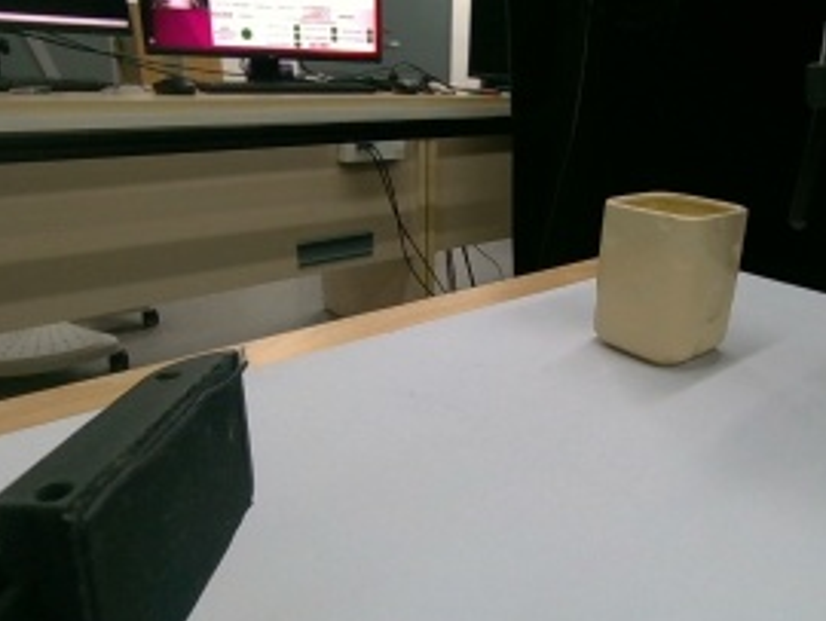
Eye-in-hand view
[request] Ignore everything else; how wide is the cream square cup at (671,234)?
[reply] About 10.0 cm
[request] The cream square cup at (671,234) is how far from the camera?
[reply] About 43.8 cm
